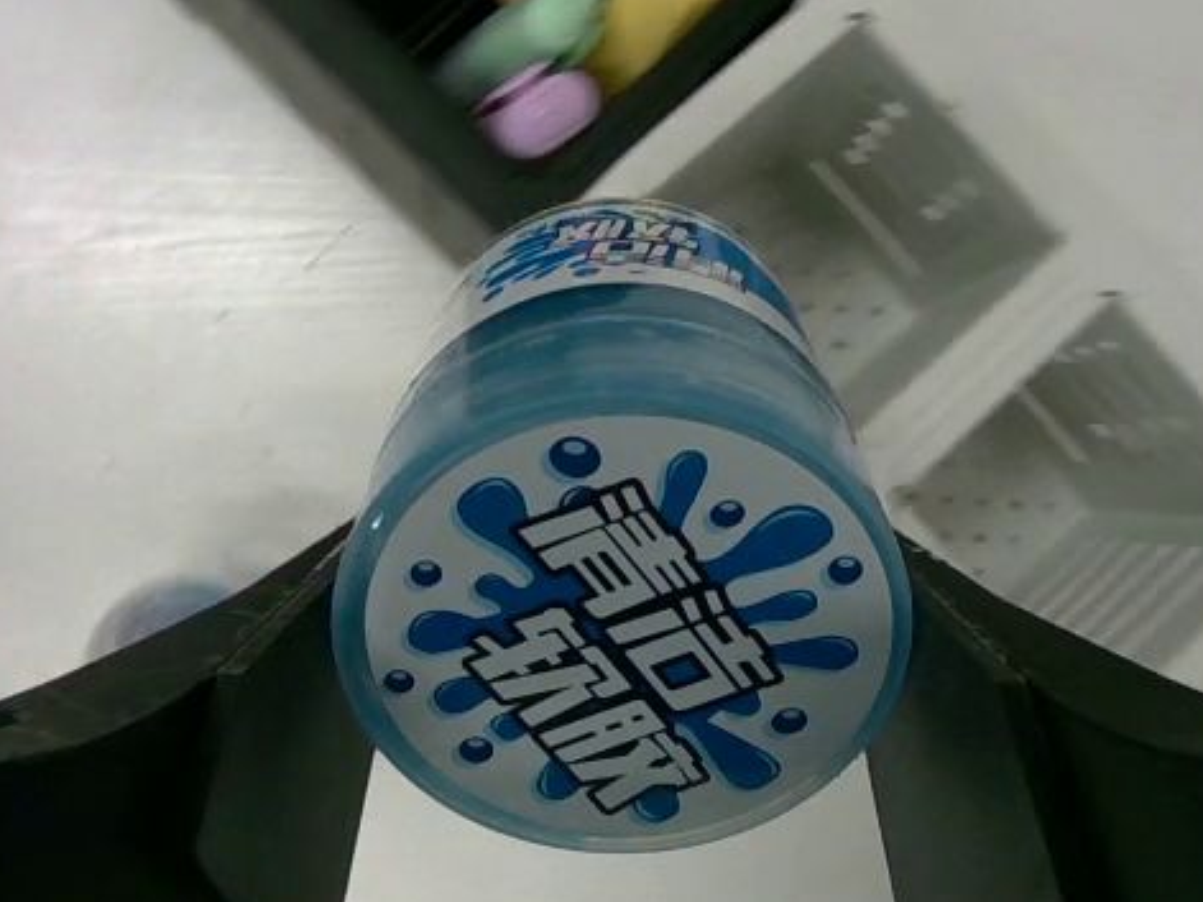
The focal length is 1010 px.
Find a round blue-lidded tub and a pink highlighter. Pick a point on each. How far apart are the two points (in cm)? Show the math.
Round blue-lidded tub: at (621, 614), depth ≈ 10.6 cm
Pink highlighter: at (542, 108), depth ≈ 23.0 cm
Offset across the image ≈ 9.1 cm
Depth offset = 23.0 − 10.6 = 12.4 cm
Total distance = √(offset across the image² + depth offset²) = √(9.1² + 12.4²) = 15.4 cm
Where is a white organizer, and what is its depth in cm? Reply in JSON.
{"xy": [1066, 435], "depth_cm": 31.6}
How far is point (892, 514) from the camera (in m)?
0.232
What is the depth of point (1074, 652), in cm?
9.1
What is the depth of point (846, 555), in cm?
10.3
